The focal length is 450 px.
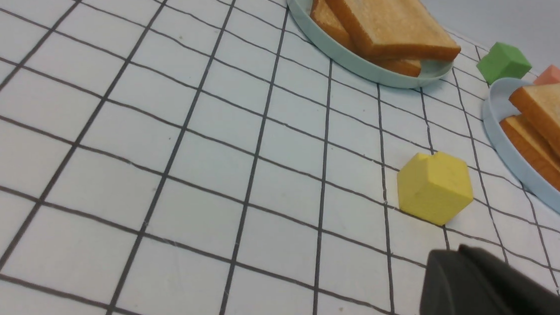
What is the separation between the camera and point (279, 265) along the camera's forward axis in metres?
0.237

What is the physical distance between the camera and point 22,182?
20.9 cm

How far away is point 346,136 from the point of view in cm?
33.6

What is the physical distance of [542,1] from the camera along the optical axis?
21.08 inches

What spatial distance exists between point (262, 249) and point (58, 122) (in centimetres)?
12.7

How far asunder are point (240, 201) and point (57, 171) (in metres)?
0.094

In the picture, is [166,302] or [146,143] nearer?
[166,302]

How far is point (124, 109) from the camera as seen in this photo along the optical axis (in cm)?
26.4

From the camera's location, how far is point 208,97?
11.87 inches

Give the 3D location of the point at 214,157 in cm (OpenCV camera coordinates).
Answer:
(-3.9, 0.0, 26.9)

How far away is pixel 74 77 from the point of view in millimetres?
265

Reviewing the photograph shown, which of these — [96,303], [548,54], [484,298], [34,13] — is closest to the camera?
[484,298]

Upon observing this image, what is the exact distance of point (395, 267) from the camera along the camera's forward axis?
0.886ft

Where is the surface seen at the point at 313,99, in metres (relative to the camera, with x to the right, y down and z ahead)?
(0.026, -0.045, 0.349)

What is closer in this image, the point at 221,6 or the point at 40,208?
the point at 40,208

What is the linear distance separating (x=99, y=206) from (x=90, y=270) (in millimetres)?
34

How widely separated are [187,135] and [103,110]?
48 millimetres
